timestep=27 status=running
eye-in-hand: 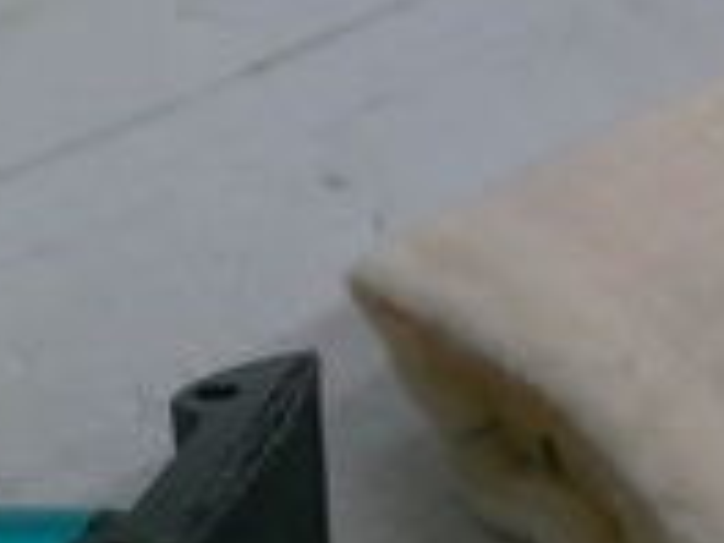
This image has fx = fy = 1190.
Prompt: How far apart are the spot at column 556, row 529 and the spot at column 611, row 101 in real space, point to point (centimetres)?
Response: 6.3 centimetres

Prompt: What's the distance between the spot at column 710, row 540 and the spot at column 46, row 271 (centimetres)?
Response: 7.5 centimetres

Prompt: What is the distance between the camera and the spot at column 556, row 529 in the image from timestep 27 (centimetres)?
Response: 10.0 centimetres

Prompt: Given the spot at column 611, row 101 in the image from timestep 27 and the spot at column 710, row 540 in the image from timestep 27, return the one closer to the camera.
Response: the spot at column 710, row 540 in the image from timestep 27

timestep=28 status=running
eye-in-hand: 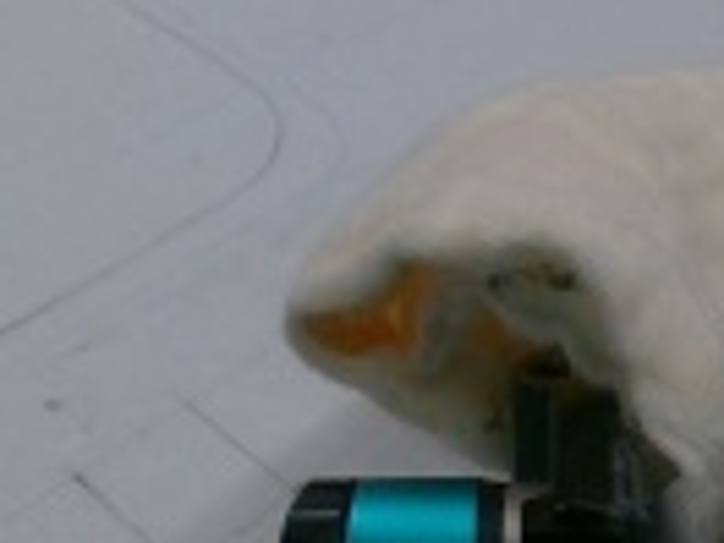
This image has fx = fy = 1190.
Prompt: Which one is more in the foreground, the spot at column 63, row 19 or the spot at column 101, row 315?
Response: the spot at column 101, row 315

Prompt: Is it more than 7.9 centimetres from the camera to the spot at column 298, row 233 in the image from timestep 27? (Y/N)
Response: Y

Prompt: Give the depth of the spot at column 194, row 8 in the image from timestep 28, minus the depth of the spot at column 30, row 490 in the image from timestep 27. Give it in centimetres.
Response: 16.0 centimetres

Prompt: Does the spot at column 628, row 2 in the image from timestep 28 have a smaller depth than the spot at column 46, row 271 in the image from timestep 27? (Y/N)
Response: N

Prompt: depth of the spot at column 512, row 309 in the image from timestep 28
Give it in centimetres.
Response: 11.2 centimetres

